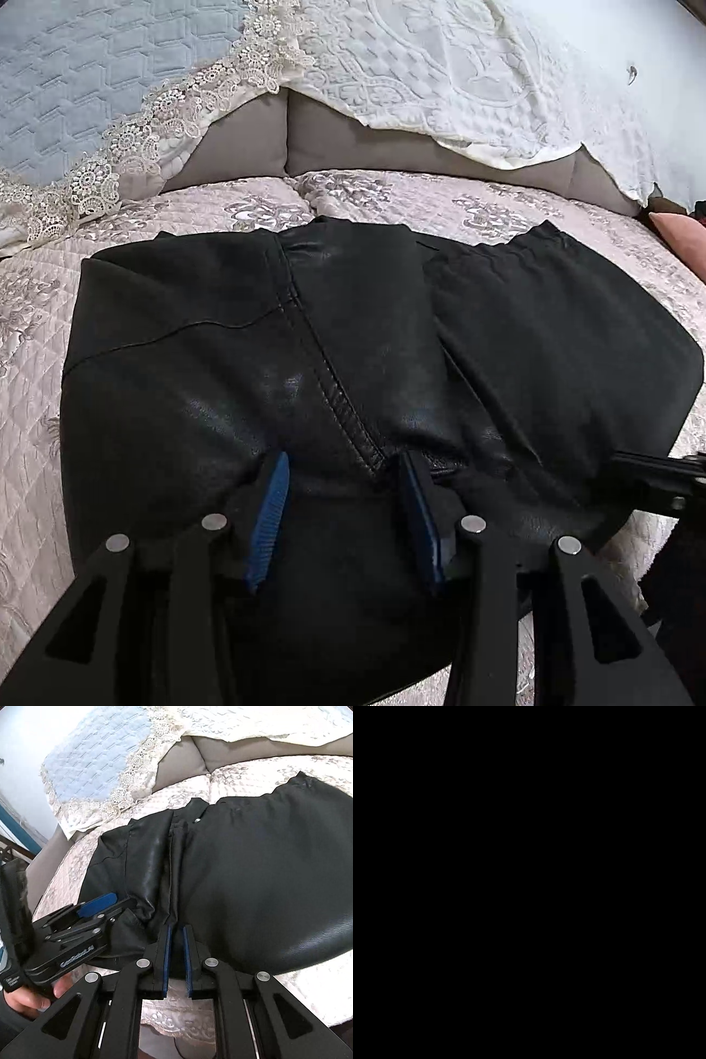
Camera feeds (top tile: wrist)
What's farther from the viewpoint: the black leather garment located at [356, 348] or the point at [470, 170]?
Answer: the point at [470, 170]
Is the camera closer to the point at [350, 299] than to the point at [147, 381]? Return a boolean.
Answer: false
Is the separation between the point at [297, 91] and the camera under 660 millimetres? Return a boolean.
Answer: true
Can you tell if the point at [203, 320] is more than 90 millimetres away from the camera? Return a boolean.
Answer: true
